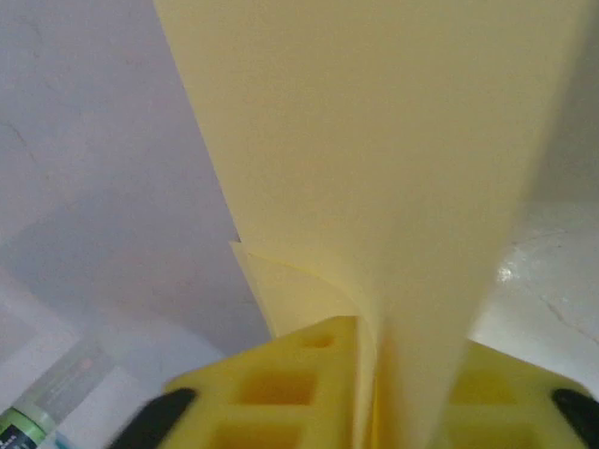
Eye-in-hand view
To bring the fingertips to the yellow paper located at (373, 39), the gripper must move 0.1 centimeters left, 5.5 centimeters up and 1.7 centimeters forward.
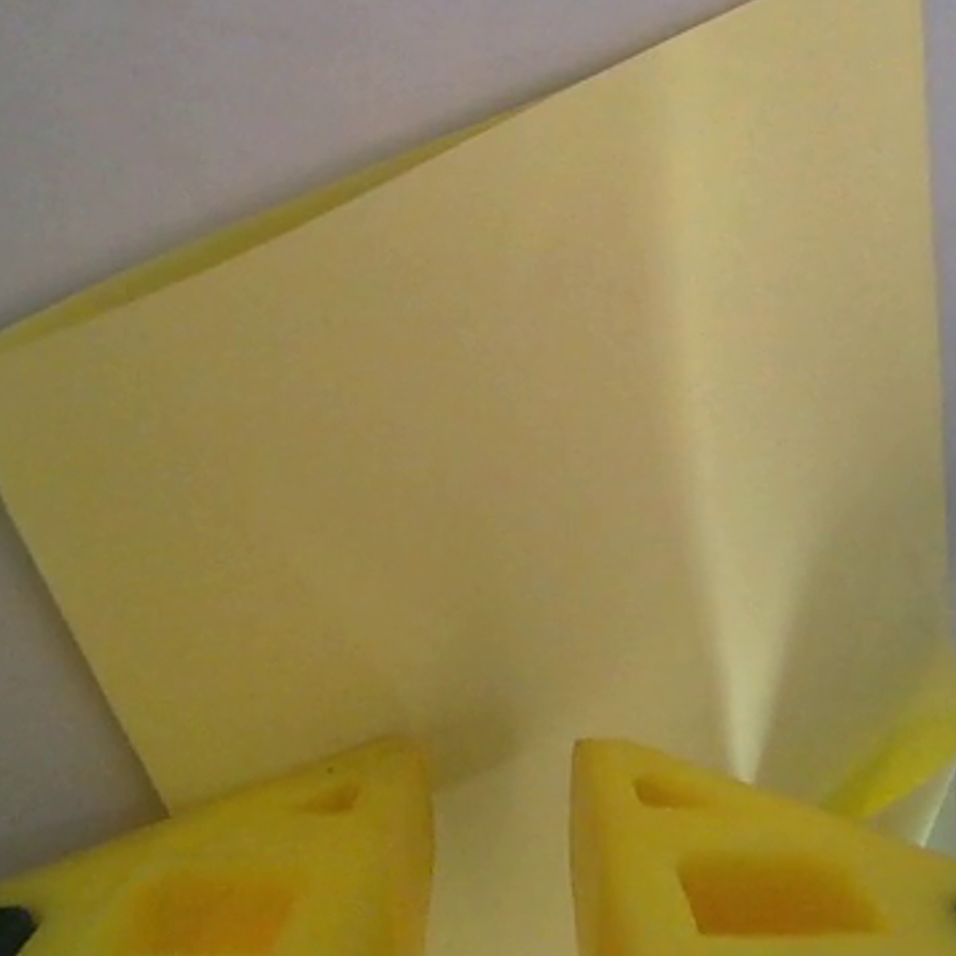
To bring the fingertips to the thin yellow paper sheet located at (535, 441), the gripper must move 0.4 centimeters right, 2.8 centimeters up and 1.3 centimeters forward.
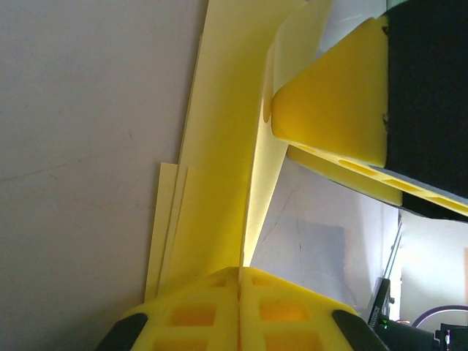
To bring the fingertips to the yellow paper located at (168, 171), the gripper must move 2.1 centimeters left, 3.6 centimeters up and 0.7 centimeters forward.
